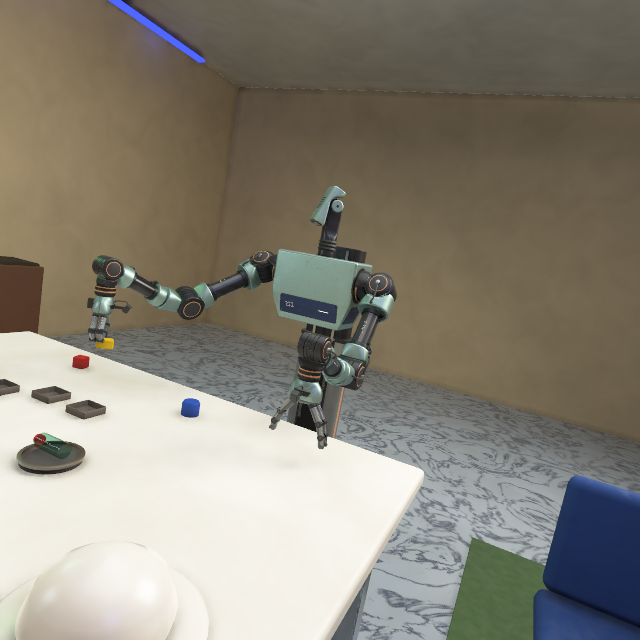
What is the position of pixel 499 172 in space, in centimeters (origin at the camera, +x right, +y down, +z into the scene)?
(195.4, -160.6, 510.6)

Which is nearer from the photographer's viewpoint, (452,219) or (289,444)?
(289,444)

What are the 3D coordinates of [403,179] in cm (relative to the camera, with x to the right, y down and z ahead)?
(98.7, -166.1, 554.5)

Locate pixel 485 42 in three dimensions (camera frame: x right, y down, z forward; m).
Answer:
(1.423, -2.385, 4.032)

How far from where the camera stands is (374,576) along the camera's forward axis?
6.464ft

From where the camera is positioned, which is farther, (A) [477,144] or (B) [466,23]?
(A) [477,144]

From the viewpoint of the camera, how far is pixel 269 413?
364.4cm

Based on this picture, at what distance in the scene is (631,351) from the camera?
15.384 ft

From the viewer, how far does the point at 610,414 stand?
15.727ft

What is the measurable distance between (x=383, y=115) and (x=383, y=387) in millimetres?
3219

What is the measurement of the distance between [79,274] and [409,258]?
142.53 inches

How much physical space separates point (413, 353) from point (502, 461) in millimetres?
2198

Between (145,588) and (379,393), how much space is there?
14.075ft

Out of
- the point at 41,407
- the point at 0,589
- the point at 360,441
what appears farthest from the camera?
the point at 360,441

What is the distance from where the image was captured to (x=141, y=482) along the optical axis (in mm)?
979

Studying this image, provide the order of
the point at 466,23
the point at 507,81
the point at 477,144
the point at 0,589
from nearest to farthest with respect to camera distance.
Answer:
the point at 0,589 → the point at 466,23 → the point at 507,81 → the point at 477,144

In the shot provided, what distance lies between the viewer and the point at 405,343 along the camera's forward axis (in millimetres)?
5641

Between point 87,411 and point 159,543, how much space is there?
1.979 feet

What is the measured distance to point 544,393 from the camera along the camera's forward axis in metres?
5.038

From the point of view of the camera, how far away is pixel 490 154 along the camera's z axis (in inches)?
202.13

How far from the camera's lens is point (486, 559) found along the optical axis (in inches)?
87.25

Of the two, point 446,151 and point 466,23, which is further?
point 446,151

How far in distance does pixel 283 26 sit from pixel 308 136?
1.673m
